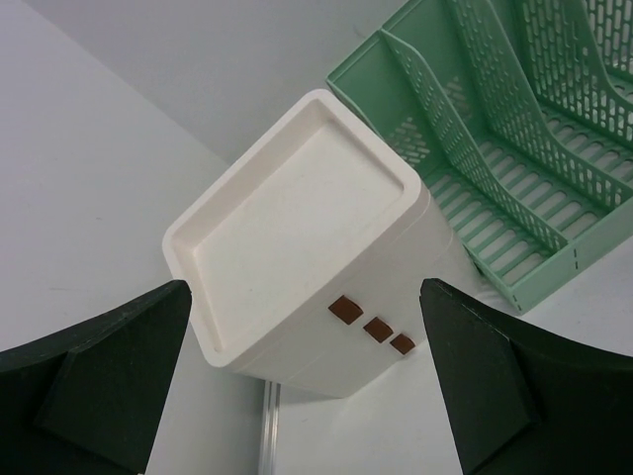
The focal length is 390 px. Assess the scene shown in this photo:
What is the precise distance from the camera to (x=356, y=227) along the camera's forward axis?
14.31 inches

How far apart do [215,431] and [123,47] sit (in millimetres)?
635

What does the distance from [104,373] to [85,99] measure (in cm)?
64.0

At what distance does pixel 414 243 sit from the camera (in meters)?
0.37

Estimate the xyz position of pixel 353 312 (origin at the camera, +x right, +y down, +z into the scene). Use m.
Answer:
(0.034, 0.068, 0.381)

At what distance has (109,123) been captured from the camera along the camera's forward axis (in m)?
0.62

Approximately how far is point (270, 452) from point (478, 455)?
568mm

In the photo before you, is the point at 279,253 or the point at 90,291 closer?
the point at 279,253

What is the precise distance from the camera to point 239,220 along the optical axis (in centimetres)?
46.1

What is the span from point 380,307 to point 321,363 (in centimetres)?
9.6

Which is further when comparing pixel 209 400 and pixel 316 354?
pixel 209 400

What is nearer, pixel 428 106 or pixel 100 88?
pixel 428 106

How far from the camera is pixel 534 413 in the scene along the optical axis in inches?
2.82

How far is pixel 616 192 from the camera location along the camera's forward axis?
0.42 m

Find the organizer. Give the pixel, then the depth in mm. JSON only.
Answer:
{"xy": [515, 168], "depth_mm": 559}

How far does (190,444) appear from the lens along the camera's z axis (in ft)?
1.92

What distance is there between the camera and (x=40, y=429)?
7.0cm

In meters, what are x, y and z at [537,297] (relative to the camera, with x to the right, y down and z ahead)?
(0.258, 0.065, 0.454)
